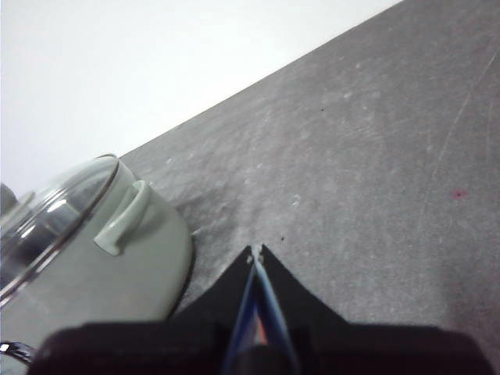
The z-distance from the camera to the lid at [26, 226] is thirty-eight centimetres.
The lateral shift required before the jaws line up with the lid at [26, 226] is twenty-five centimetres to the left.
